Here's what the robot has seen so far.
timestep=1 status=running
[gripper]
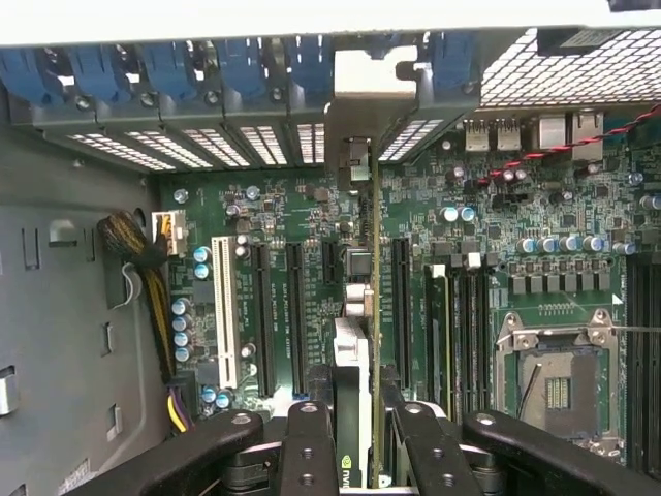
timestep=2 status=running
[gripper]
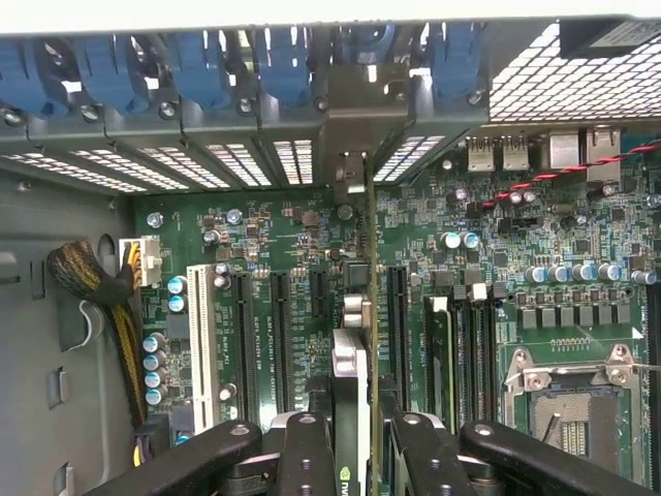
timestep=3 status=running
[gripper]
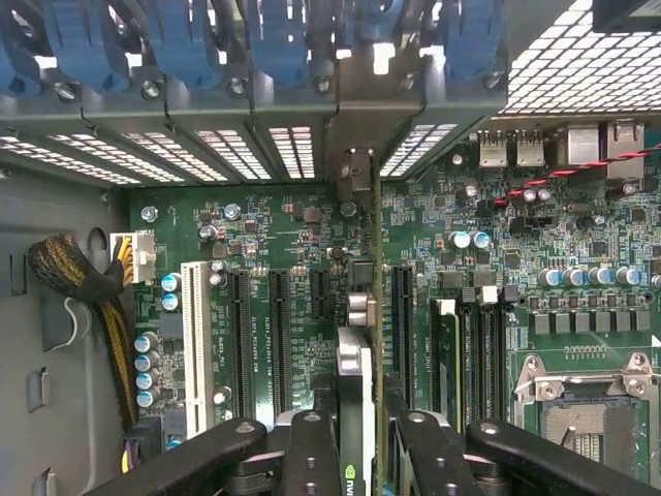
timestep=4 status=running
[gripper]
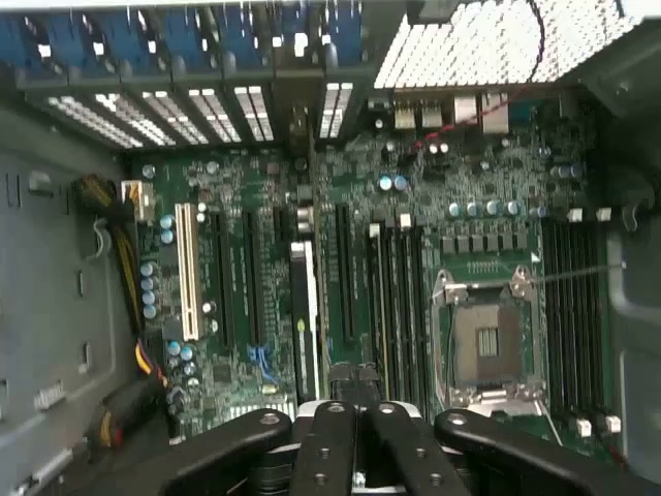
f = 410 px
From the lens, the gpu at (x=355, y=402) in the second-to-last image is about 131 millimetres away.
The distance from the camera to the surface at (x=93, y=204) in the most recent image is 202 millimetres.
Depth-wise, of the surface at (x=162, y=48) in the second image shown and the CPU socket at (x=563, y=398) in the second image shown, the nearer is the surface at (x=162, y=48) in the second image shown.
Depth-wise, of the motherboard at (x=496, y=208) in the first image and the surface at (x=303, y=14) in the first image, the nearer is the surface at (x=303, y=14) in the first image.
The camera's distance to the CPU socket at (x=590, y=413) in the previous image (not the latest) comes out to 208 millimetres.
